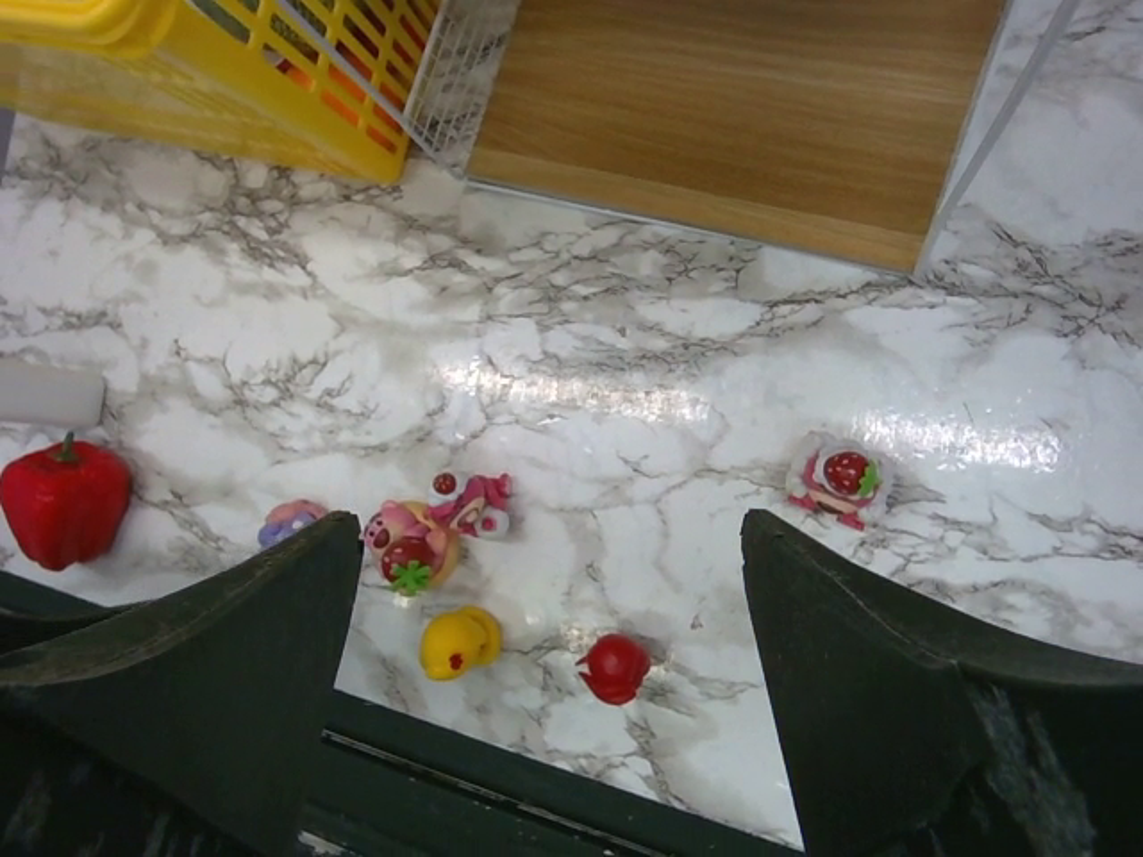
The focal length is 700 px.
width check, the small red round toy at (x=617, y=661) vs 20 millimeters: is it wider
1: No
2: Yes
2
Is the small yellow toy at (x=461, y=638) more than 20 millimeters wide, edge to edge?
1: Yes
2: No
1
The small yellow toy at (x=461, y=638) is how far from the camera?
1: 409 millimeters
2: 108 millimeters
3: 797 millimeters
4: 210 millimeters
1
